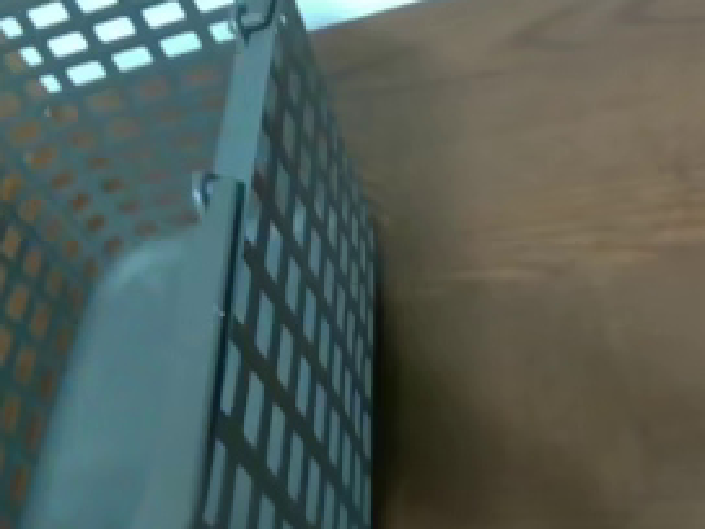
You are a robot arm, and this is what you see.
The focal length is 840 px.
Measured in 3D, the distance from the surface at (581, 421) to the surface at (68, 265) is 380 mm.
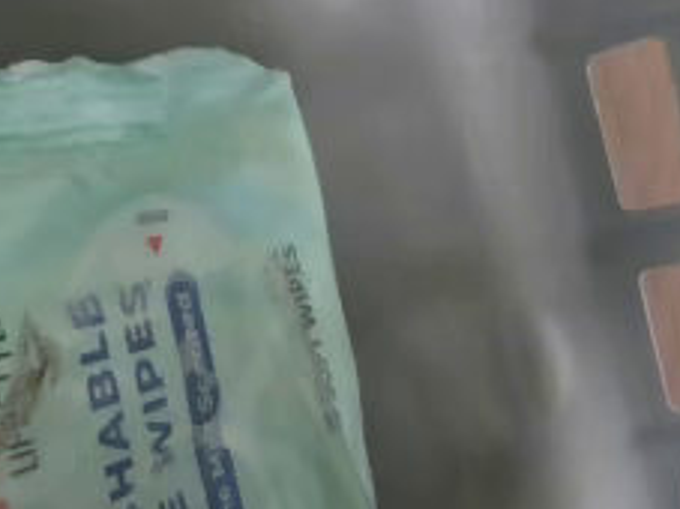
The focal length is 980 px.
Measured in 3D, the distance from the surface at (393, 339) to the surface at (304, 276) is 40 mm.
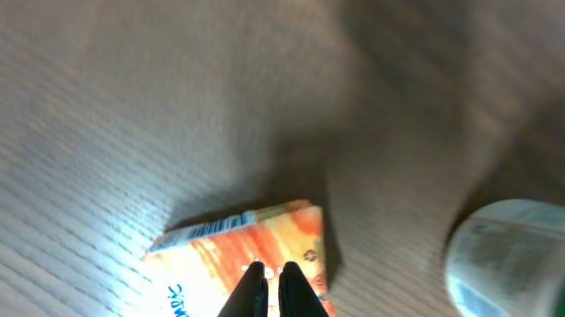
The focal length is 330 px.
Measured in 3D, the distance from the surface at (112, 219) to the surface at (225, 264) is 61 mm.
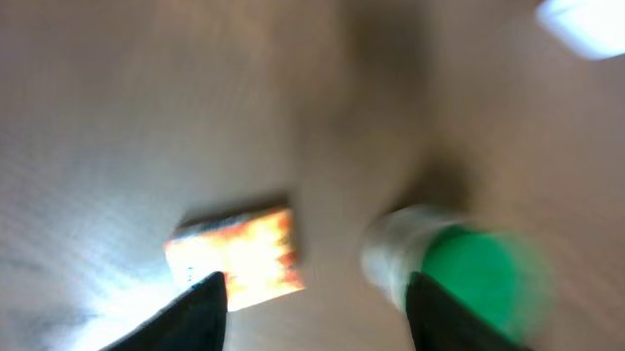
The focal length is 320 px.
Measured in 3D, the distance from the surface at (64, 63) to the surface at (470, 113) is 286 mm.
